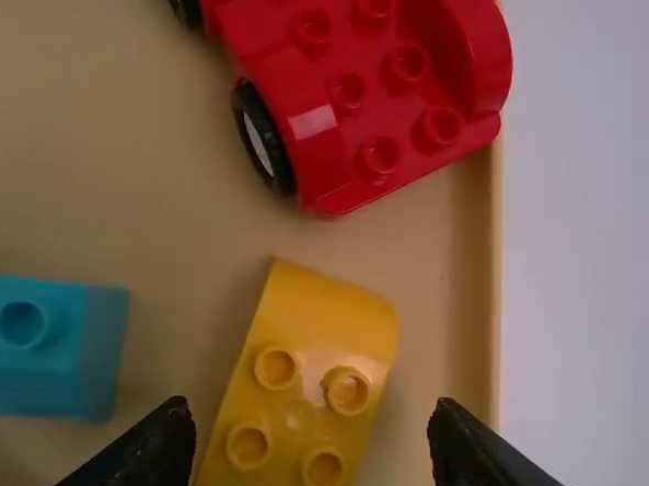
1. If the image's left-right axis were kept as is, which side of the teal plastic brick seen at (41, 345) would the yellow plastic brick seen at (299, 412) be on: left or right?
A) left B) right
B
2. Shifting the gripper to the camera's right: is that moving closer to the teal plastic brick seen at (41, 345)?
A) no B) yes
A
